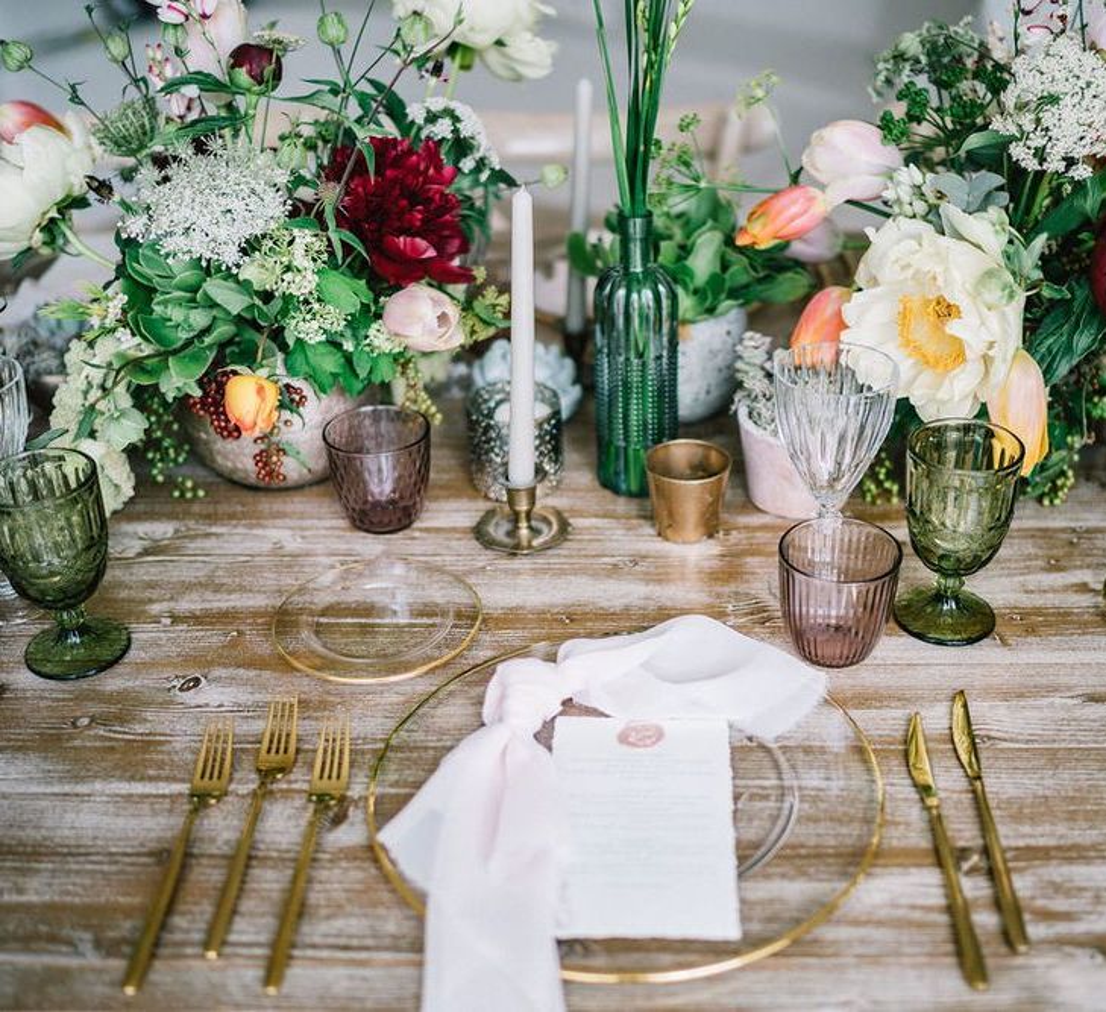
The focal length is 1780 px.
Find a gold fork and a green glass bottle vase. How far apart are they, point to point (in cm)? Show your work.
Gold fork: pixel (320, 801), depth ≈ 112.1 cm
Green glass bottle vase: pixel (634, 360), depth ≈ 139.8 cm
Gap across the image ≈ 36.8 cm
Depth gap = 139.8 - 112.1 = 27.7 cm
Straight-line distance = sqrt(gap across the image^2 + depth gap^2) = sqrt(36.8^2 + 27.7^2) = 46.1 cm
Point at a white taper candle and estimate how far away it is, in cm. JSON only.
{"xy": [522, 342], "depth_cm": 129.3}
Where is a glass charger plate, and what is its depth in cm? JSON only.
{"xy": [772, 821], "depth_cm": 109.0}
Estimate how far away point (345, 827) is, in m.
1.102
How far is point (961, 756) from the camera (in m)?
1.140
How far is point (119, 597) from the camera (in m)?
1.338
